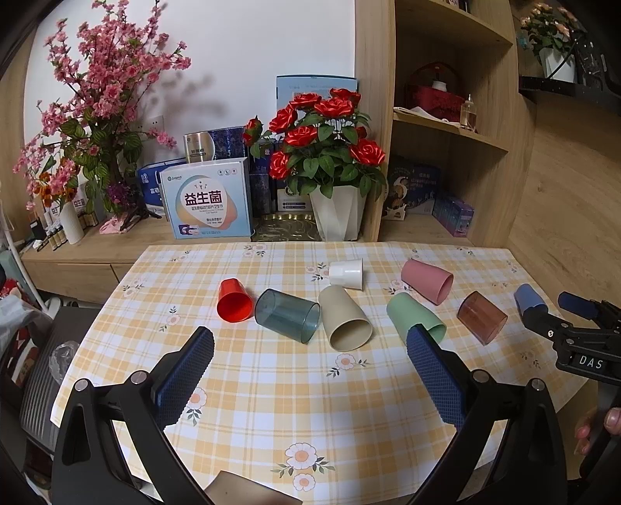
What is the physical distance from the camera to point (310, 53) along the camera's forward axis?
2.056 feet

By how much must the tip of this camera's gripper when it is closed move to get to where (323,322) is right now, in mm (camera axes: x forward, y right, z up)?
(244, 23, -68)

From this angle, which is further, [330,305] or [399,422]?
[330,305]

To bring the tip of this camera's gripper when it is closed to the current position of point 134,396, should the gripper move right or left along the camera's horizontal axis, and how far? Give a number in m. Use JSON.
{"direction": "left", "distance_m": 0.056}

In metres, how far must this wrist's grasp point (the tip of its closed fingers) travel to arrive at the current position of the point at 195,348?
0.06

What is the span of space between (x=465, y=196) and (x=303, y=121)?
26.32 inches

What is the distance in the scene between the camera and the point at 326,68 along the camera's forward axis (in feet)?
2.18

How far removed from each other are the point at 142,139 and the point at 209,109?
33.4 centimetres

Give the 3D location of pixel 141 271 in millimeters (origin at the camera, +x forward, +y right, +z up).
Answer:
(517, -441, -35)

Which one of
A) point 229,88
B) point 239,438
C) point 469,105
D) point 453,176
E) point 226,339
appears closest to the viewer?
point 239,438

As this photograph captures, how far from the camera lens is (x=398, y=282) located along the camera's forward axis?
0.51 metres

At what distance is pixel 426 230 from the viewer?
2.565 ft

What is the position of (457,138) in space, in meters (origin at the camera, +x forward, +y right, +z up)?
(0.725, 0.587, 0.472)

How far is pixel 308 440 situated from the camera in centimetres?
24.1

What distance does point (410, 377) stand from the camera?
12.40 inches

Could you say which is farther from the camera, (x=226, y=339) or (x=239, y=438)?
(x=226, y=339)

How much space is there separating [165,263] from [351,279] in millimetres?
473

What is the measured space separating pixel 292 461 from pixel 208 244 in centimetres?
57.3

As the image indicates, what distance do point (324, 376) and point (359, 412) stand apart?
77 millimetres

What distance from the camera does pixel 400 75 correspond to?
616 millimetres

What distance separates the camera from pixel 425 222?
0.84m

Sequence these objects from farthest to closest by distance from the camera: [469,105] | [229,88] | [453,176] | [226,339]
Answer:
[453,176] > [229,88] > [469,105] > [226,339]

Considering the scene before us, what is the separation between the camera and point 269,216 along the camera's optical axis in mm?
830

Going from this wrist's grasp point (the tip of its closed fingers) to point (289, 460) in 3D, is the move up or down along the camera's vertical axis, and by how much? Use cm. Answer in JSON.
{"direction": "down", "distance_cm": 21.5}

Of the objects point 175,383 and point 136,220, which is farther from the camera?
point 136,220

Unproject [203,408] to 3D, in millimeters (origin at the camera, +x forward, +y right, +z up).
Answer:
(266, -151, -213)

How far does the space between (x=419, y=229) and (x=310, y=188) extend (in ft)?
1.51
